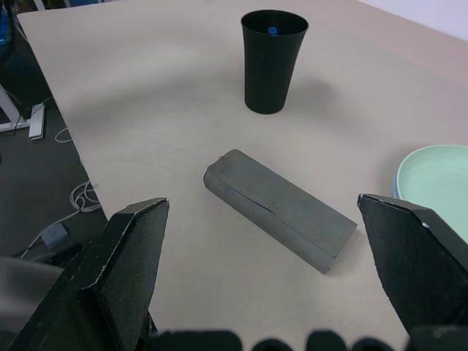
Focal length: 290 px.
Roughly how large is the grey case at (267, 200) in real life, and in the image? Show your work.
Real span ≈ 14.7 cm
Endpoints: (212, 164), (341, 249)
Span in pixels = √((341 - 212)² + (249 - 164)²) = 154 px
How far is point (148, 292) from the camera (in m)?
0.083
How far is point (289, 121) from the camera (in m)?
0.376
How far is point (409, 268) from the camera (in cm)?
7.4
